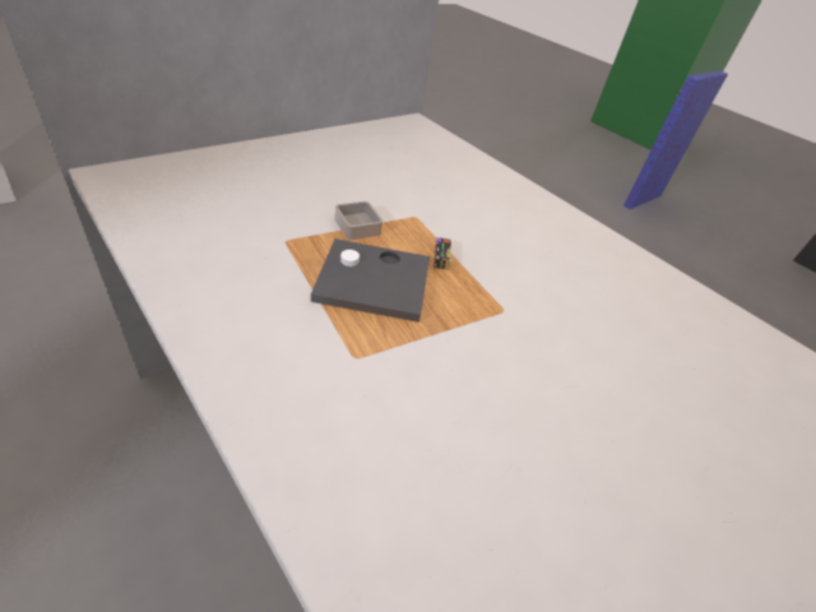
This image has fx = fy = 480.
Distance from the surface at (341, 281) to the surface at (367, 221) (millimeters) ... 199
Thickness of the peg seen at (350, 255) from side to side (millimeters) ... 29
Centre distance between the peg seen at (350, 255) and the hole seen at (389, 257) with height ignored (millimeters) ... 68
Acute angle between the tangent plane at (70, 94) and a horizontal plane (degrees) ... 90
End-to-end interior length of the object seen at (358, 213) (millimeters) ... 68
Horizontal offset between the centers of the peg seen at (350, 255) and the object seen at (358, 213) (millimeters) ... 129
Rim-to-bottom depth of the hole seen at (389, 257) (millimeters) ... 11
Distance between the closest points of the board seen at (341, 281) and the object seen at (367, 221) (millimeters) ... 27
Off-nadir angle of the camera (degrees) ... 48
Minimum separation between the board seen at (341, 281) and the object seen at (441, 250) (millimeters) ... 9
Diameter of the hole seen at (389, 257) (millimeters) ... 35
